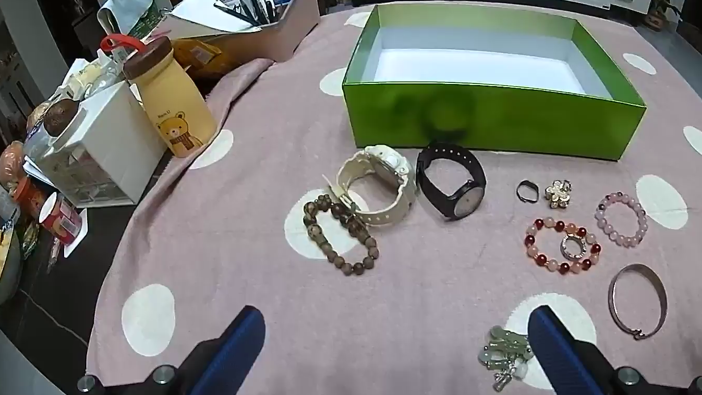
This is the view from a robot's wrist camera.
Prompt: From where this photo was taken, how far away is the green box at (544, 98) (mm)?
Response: It's about 229 mm away.

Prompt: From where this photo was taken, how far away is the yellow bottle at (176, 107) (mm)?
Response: It's about 278 mm away.

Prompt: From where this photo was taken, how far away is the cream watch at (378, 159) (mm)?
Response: It's about 241 mm away.

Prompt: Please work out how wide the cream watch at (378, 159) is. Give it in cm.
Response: My estimate is 5.8 cm.

